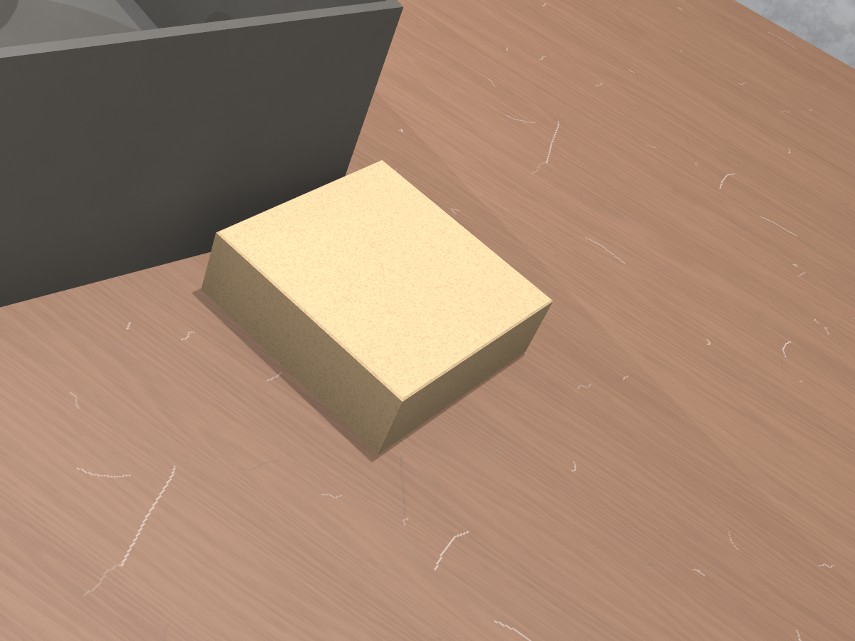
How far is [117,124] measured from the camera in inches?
17.10

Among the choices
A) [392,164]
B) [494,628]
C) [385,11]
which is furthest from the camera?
[392,164]

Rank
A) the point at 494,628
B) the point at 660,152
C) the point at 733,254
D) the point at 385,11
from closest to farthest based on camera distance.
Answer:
the point at 494,628
the point at 385,11
the point at 733,254
the point at 660,152

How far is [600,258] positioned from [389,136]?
131 mm

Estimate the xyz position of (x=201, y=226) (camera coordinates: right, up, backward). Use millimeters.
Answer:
(-98, 41, -509)

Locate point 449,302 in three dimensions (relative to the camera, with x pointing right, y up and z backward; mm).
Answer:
(10, 8, -499)

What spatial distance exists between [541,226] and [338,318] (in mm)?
183

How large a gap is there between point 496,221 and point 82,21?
0.239 metres

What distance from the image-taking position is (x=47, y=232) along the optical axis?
0.452 m

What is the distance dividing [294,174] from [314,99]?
0.136 feet

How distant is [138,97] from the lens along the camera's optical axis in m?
0.431

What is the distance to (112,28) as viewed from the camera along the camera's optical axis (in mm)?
616

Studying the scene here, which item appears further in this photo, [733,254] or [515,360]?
[733,254]

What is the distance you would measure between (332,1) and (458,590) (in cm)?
25.7

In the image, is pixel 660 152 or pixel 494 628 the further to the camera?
pixel 660 152

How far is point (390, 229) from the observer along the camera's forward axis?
52.0cm

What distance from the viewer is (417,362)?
0.467 metres

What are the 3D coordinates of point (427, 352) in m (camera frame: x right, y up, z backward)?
(0.000, -0.013, -0.473)

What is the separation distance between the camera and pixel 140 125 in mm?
442

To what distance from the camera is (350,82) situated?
502 mm

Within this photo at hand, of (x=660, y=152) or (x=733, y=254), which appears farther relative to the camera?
(x=660, y=152)

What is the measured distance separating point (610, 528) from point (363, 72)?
218 mm

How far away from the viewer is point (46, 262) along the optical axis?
18.26 inches
